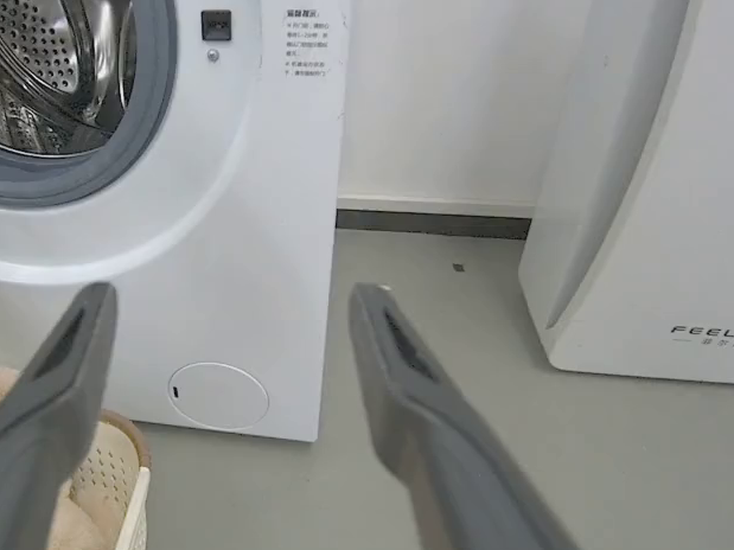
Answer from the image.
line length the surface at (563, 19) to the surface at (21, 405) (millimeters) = 971
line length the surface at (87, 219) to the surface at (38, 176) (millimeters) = 62
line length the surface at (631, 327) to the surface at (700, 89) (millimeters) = 300
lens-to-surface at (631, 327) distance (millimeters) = 793
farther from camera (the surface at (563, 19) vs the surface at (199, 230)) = surface at (563, 19)
